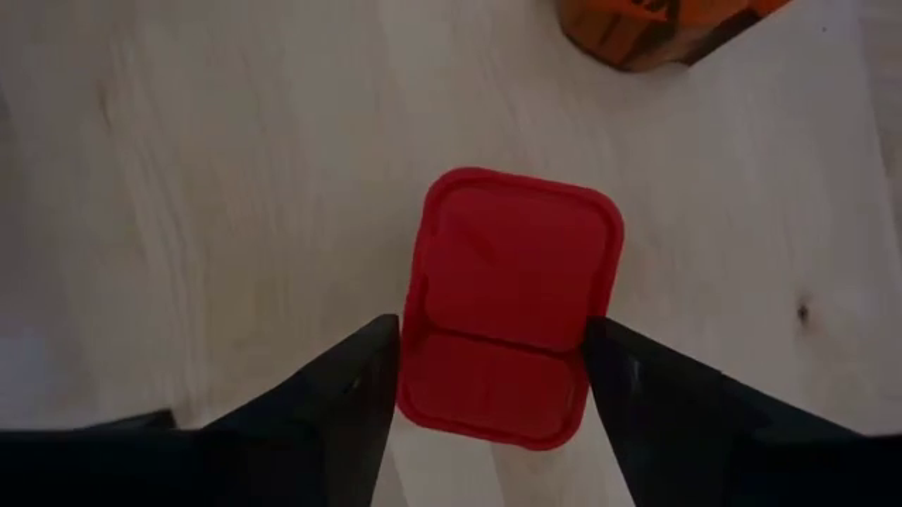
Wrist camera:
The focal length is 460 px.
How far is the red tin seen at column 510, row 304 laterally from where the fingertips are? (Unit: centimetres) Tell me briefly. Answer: 0.3 centimeters right or so.
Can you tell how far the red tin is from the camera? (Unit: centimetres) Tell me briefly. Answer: Maybe 10.7 centimeters.
